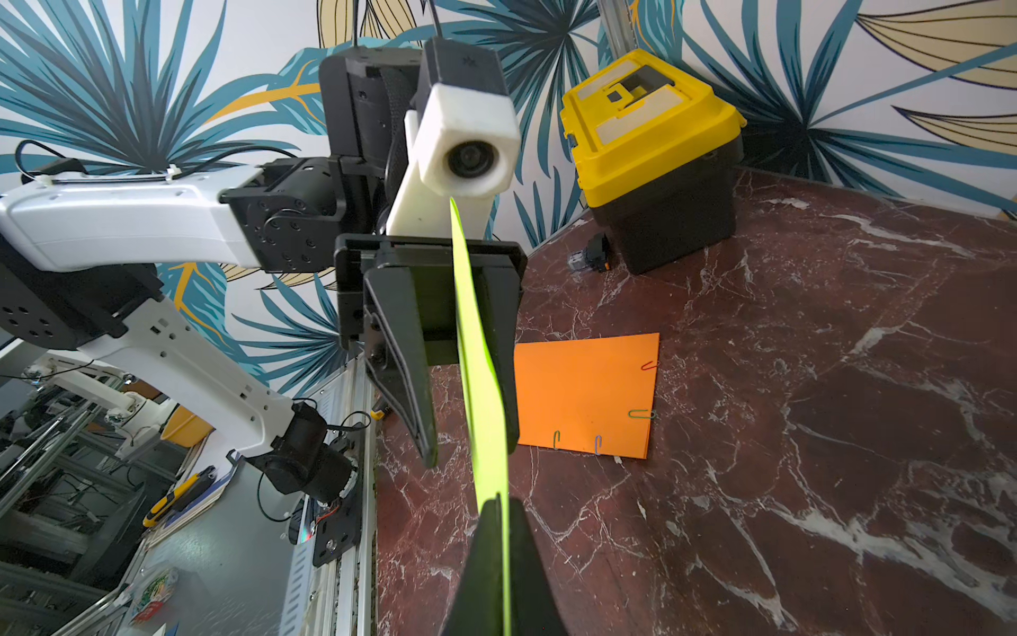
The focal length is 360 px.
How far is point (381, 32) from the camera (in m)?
0.559
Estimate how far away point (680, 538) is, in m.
0.294
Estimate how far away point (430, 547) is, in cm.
40.7
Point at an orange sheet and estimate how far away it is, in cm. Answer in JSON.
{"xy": [584, 382], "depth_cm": 44.2}
